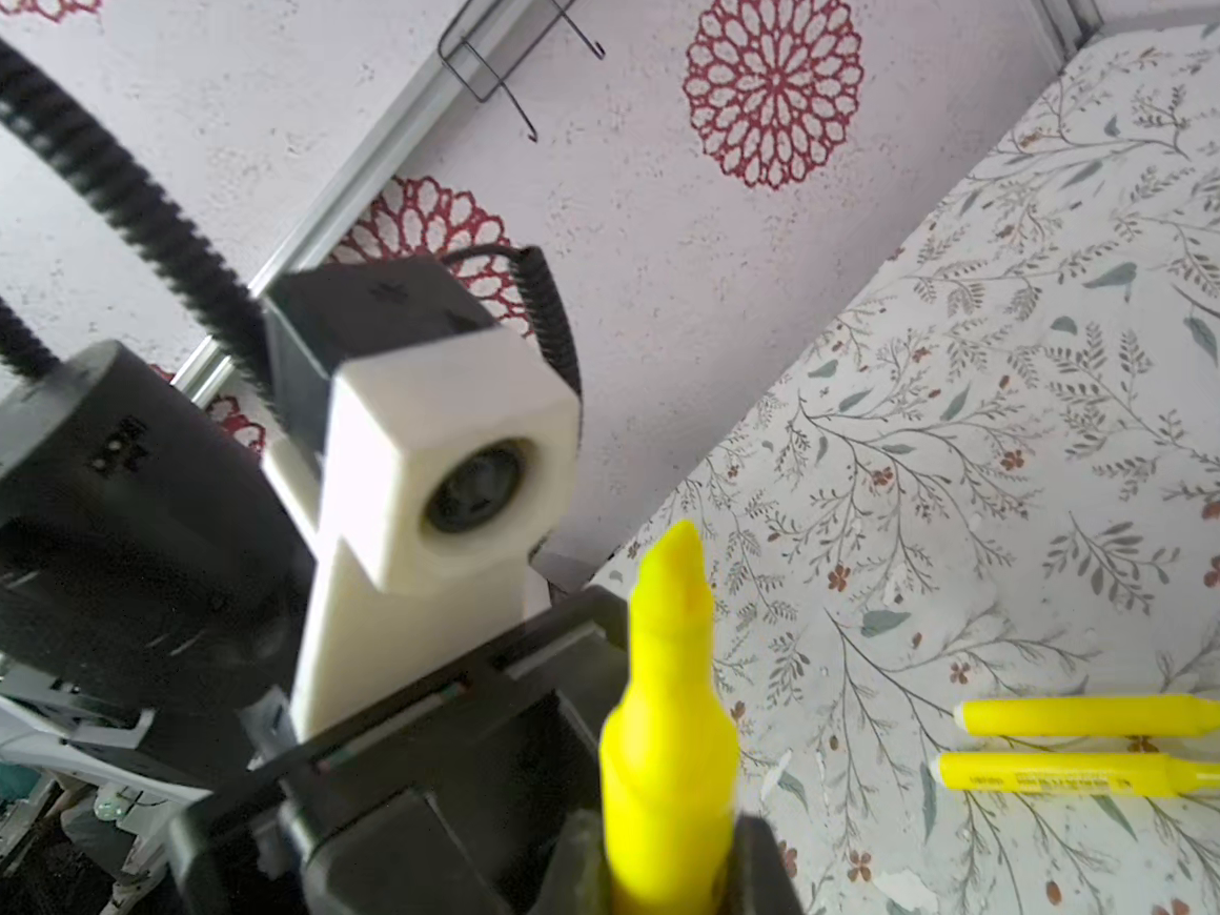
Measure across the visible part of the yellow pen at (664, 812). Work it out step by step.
Physical size ≈ 1.5 cm
Endpoints: (603, 812), (735, 812)
Size in pixels = 735 - 603 = 132 px
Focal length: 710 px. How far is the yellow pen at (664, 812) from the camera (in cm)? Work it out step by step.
Depth = focal length * physical size / size in pixels = 710 * 1.5 / 132 = 8.1 cm
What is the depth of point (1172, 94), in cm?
51.0
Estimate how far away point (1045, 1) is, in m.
0.663
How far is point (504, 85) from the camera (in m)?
0.550
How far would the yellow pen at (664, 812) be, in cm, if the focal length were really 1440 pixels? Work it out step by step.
Depth = focal length * physical size / size in pixels = 1440 * 1.5 / 132 = 16.4 cm
